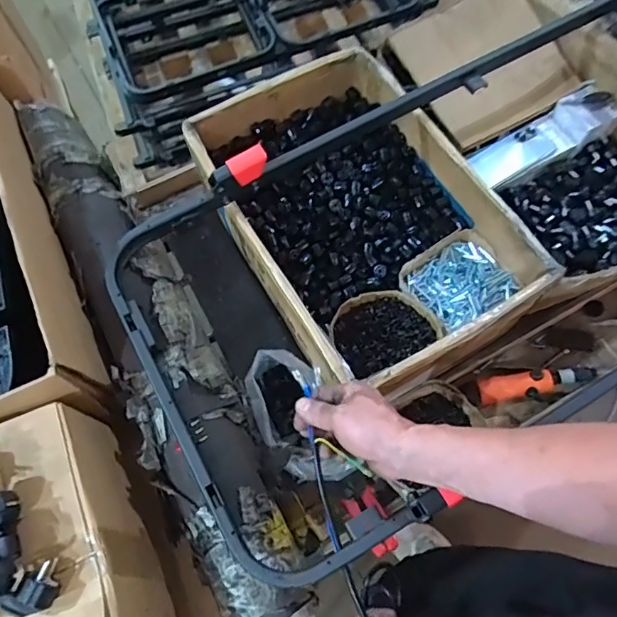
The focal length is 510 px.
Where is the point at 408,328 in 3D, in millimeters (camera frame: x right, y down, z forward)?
(152, 30, 780)

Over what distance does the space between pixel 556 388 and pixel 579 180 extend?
379 millimetres

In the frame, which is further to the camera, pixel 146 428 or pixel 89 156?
pixel 89 156

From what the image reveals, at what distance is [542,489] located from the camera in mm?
439

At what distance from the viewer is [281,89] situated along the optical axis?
85.6cm

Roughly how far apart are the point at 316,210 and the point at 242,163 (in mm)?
210

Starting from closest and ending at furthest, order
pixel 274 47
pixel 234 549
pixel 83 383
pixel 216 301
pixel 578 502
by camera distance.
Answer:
pixel 578 502
pixel 234 549
pixel 83 383
pixel 216 301
pixel 274 47

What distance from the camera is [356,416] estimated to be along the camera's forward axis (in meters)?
0.528

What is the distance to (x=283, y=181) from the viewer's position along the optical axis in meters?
0.883

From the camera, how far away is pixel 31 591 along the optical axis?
1.575ft

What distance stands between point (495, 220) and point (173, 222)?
469mm

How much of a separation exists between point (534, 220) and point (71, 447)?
78.7cm

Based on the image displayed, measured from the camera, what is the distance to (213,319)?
893mm

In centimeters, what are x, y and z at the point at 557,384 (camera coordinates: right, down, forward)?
(39.1, 11.9, 80.5)

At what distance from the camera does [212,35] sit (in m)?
1.886

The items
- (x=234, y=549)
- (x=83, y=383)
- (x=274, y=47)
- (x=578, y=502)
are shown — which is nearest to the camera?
(x=578, y=502)

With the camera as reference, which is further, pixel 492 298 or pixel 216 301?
pixel 216 301

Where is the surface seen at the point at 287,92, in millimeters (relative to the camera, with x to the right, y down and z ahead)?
(-35, -365, 865)

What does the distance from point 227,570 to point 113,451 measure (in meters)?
0.217

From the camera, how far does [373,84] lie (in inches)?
35.51

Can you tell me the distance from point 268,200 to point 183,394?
0.386 m

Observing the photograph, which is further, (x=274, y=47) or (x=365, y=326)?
(x=274, y=47)

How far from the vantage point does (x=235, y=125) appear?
869 millimetres
